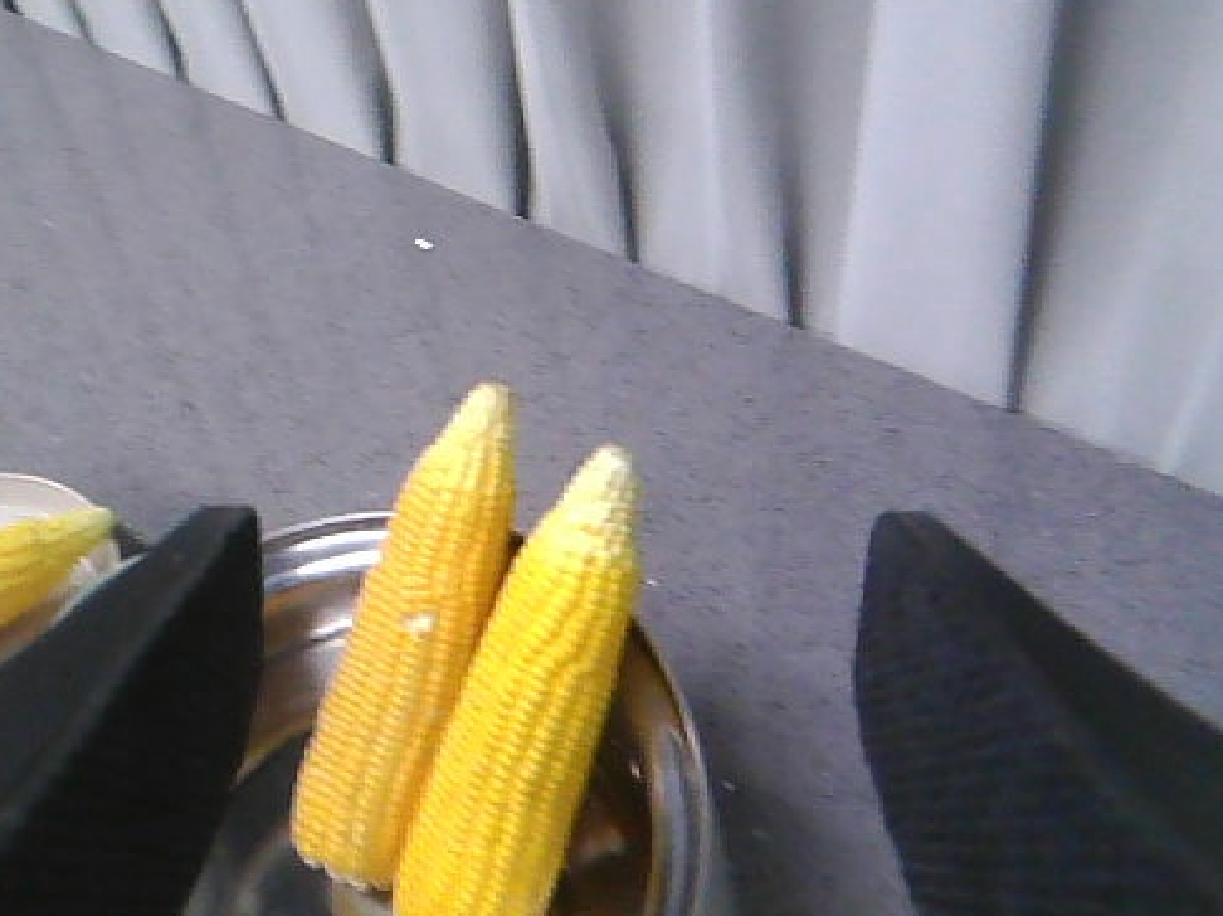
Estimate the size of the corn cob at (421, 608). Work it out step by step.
Actual size ~ 17.4 cm
Endpoints: (327, 869), (502, 389)
Size in the image = sqrt((502 - 327)**2 + (869 - 389)**2) = 511 px
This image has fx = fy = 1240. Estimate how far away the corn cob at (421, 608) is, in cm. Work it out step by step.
Distance from the camera = focal length * actual size / size in the image = 1240 * 17.4 / 511 = 42.2 cm
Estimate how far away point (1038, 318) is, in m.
0.637
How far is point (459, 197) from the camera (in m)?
0.879
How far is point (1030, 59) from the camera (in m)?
0.536
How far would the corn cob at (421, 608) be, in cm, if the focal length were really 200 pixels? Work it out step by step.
Distance from the camera = focal length * actual size / size in the image = 200 * 17.4 / 511 = 6.8 cm
